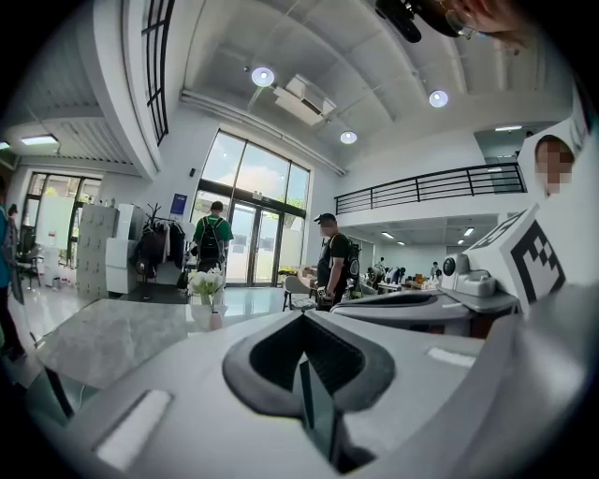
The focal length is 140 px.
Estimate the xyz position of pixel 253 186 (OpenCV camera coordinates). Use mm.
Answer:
(-1348, -1528, 3736)

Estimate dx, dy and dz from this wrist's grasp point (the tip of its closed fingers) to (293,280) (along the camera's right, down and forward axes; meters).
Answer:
(-0.119, 0.539, 1.943)

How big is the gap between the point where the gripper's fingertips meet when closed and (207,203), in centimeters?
387.8

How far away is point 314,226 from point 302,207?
79.4 cm

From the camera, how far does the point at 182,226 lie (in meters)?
2.400

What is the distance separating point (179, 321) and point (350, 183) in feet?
18.193

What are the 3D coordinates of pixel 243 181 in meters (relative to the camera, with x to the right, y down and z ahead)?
(-1.573, -1.619, 3.575)

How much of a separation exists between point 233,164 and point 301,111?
2.359m

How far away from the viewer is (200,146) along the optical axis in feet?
8.672

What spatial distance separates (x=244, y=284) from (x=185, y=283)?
1.524 m

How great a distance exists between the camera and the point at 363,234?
5954 millimetres

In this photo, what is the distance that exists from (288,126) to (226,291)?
512.1 cm

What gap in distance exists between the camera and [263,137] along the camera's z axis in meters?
3.601

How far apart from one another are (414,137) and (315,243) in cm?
470.0

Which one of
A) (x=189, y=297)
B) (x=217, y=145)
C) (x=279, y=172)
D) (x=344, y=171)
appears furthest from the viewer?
(x=344, y=171)

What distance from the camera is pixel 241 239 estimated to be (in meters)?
3.602

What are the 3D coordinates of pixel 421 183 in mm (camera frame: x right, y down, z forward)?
(3282, -1547, 2996)

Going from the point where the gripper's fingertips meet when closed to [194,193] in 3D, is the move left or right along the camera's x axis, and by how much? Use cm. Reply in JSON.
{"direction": "left", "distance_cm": 241.5}

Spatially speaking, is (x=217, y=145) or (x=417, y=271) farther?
(x=417, y=271)

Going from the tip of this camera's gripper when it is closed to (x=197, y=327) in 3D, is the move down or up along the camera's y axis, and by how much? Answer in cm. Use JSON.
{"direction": "down", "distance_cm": 37.5}

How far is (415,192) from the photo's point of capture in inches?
124.16

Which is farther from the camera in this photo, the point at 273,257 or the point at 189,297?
the point at 273,257

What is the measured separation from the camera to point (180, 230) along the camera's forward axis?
7.554 feet

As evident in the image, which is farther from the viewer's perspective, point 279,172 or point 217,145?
point 279,172

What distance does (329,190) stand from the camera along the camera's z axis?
5.096 m

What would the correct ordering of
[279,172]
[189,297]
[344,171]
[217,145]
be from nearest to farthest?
[189,297], [217,145], [279,172], [344,171]

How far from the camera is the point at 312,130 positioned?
4276 millimetres
